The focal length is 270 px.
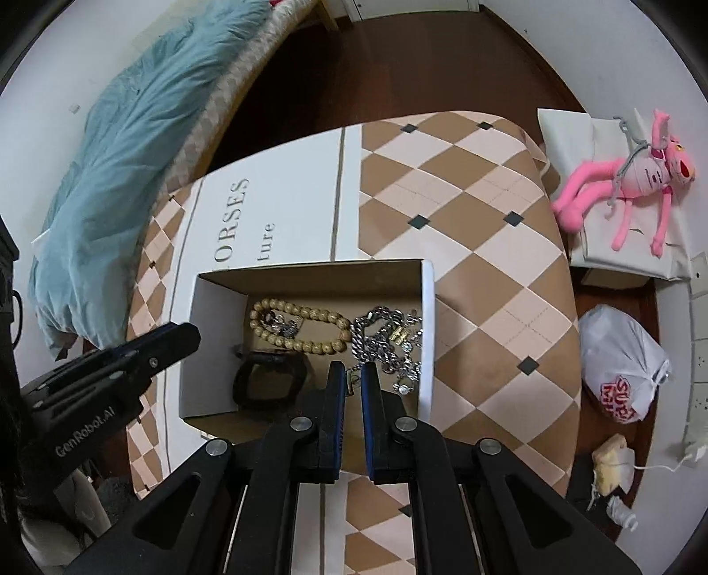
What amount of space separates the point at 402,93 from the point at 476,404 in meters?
1.104

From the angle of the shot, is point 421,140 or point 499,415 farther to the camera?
point 421,140

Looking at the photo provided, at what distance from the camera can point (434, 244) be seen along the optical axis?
0.209 m

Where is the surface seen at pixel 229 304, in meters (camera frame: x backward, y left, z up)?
(-0.227, 0.109, -0.003)

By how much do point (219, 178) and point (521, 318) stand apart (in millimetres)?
392

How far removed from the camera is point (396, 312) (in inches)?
7.97

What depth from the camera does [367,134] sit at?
0.846ft

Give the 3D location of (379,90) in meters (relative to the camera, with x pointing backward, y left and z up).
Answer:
(-0.865, -0.109, 0.854)

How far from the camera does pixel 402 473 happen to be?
0.062 meters

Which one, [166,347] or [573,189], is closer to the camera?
[166,347]

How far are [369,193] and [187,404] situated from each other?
0.240 meters

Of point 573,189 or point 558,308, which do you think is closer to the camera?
point 558,308

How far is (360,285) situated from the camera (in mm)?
188

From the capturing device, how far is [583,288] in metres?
0.496

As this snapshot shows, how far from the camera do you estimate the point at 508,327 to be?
0.177 metres

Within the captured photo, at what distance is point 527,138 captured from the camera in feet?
0.748

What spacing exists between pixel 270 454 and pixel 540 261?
21.8cm

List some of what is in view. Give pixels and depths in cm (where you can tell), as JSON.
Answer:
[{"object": "black bracelet", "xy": [270, 381]}, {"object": "wooden bead bracelet", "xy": [297, 323]}, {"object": "pink plush toy", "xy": [637, 173]}, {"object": "plastic bag", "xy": [620, 367]}, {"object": "silver chain", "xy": [385, 341]}, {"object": "table", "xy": [487, 221], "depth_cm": 19.9}]
